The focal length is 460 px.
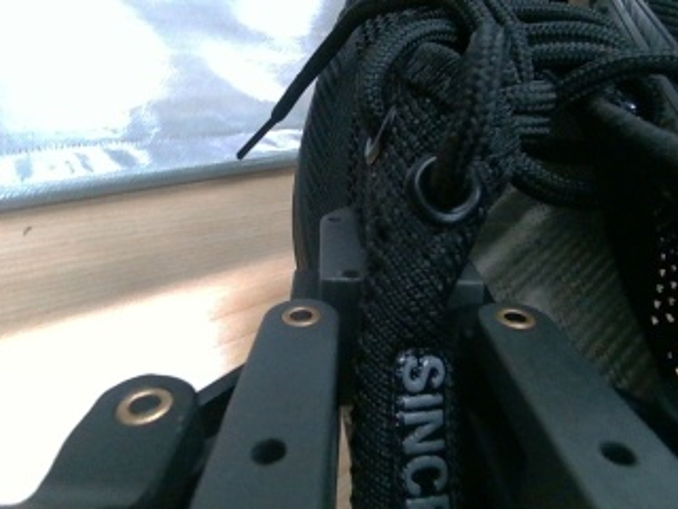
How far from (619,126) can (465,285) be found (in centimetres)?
4.3

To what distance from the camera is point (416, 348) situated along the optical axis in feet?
0.251

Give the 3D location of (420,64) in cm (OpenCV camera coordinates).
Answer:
(1.5, -3.4, 8.3)

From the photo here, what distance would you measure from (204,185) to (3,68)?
11.1 cm

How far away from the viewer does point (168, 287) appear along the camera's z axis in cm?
18.9

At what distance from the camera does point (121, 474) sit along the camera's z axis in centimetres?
5.1

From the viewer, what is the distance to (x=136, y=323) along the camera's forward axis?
0.176 m

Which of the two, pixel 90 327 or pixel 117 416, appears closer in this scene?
pixel 117 416

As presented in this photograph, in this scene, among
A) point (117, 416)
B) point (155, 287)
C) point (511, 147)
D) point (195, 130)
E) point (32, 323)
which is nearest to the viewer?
point (117, 416)

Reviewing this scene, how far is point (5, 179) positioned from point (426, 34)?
183mm

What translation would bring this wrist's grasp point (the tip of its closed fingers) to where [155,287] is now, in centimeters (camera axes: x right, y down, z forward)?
(-8.7, 0.7, 7.5)

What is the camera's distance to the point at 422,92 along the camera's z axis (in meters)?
0.082

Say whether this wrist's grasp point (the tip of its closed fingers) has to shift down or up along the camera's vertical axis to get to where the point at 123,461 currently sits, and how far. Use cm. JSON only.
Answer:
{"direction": "down", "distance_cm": 1.7}

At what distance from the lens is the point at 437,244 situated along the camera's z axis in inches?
3.07

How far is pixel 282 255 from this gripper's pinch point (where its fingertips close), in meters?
0.114

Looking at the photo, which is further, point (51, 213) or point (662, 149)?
point (51, 213)

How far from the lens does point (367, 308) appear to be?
7.9 cm

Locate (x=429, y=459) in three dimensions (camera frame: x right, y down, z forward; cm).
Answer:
(1.4, 3.3, 7.3)

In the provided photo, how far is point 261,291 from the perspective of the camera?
203mm

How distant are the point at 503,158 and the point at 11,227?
0.610 ft

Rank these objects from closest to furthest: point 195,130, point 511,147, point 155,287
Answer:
1. point 511,147
2. point 155,287
3. point 195,130

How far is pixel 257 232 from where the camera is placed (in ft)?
0.728

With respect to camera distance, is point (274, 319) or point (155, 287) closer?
point (274, 319)

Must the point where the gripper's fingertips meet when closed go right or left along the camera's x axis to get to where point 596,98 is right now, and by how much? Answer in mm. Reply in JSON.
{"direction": "right", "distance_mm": 38}

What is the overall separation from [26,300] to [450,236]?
0.524 feet

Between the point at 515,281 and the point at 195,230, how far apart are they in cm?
14.2

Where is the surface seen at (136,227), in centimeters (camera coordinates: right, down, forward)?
(-8.7, -1.1, 20.0)
